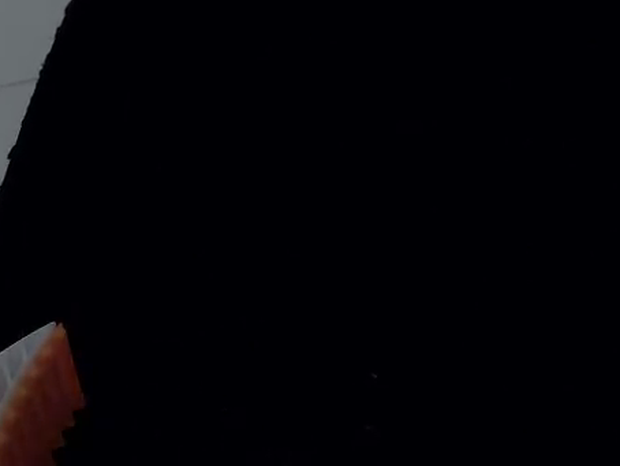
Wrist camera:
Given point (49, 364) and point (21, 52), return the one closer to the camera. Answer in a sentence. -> That's point (49, 364).
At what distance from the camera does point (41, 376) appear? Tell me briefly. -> Around 111 mm.
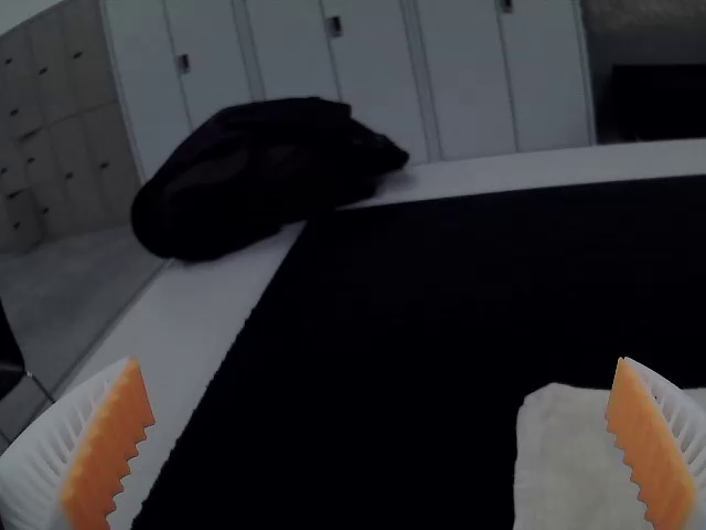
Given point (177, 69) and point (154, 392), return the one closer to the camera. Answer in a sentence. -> That's point (154, 392).
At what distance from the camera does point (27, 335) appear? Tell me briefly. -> Around 2578 mm.
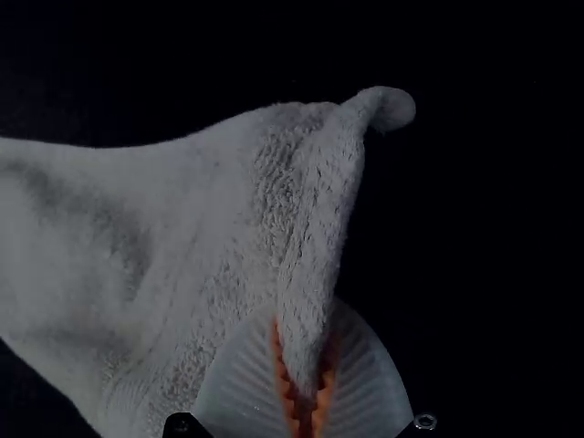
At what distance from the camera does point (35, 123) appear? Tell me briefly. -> Around 264 mm.
